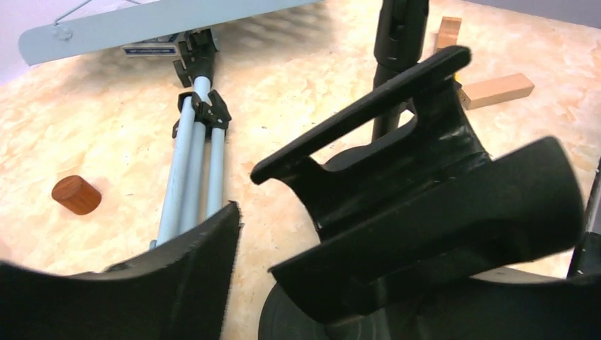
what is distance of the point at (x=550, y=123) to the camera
I'd say 31.6 centimeters.
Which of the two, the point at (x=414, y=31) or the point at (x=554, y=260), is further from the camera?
Probably the point at (x=554, y=260).
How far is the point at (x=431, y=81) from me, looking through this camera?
Looks like 6.1 centimeters.
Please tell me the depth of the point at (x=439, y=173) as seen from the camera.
Roughly 6.9 centimeters from the viewpoint.
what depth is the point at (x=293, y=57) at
It's about 42.8 centimeters away.
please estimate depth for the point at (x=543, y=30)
Estimated at 41.1 centimeters.
